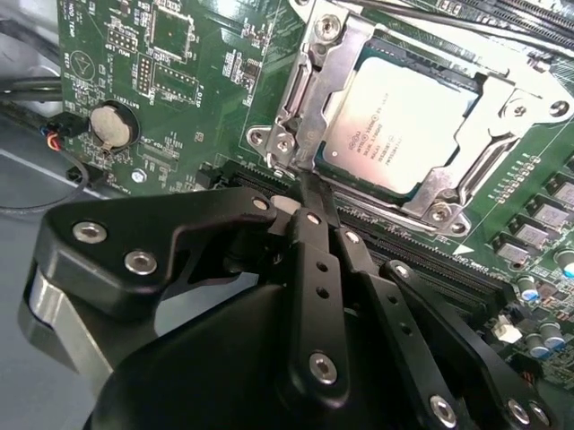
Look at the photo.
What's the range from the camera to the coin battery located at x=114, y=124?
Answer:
16.2 cm.
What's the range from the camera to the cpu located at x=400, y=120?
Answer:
12.8 cm.
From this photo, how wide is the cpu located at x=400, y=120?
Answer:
4.5 cm.
